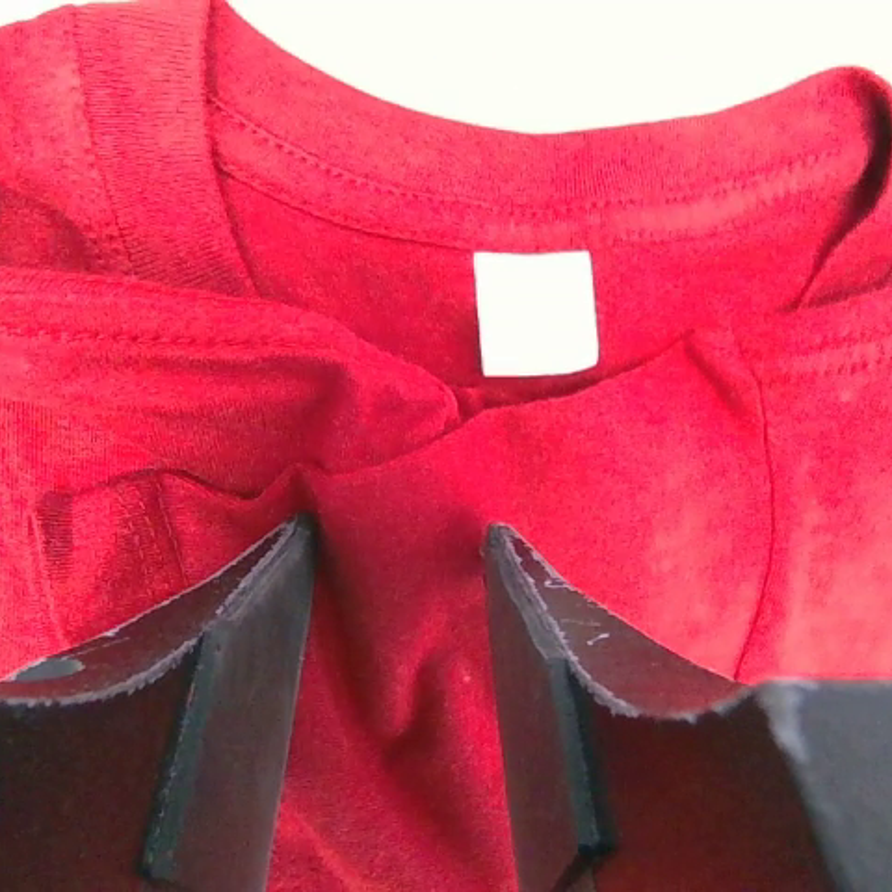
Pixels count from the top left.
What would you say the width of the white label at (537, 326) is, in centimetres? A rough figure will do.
3 centimetres

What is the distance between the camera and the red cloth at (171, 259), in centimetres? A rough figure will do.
14 centimetres

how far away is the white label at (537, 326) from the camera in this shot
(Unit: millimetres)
164 millimetres

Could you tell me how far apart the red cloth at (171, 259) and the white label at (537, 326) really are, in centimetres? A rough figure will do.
8 centimetres

